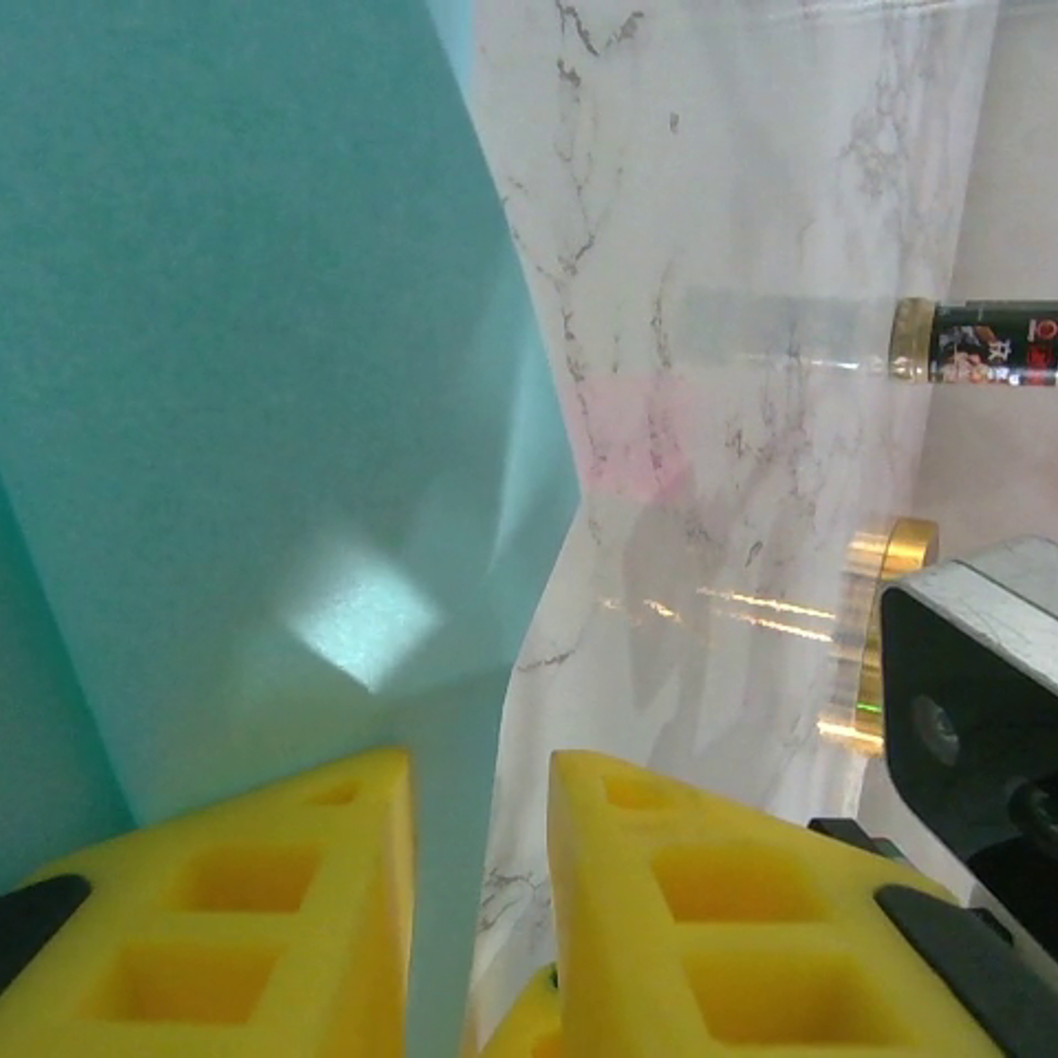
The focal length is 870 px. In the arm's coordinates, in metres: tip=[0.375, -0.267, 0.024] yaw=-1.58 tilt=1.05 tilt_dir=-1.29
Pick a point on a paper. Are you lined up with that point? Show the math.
Paper: pixel (166, 397)
Where the gripper would land, going straight down: (381, 759)
Gap right in the image: about -0.025 m
Gap up in the image: about 0.046 m
Image right, in the arm's axes = (cos(yaw), sin(yaw)) = (cos(-1.58), sin(-1.58)) = (-0.009, -1.000)
Image up, in the arm's axes = (-sin(yaw), cos(yaw)) = (1.000, -0.009)
Move = gap right * image right + gap up * image up = -0.025 * (-0.009, -1.000) + 0.046 * (1.000, -0.009) = (0.046, 0.025) m
Target = tip + move = (0.375, -0.267) + (0.046, 0.025) = (0.421, -0.242) m
Length of the move = sqrt(0.046^2 + 0.025^2) = 0.052 m
Lined up (within 0.02 m)? 0.052 >= 0.02, so no
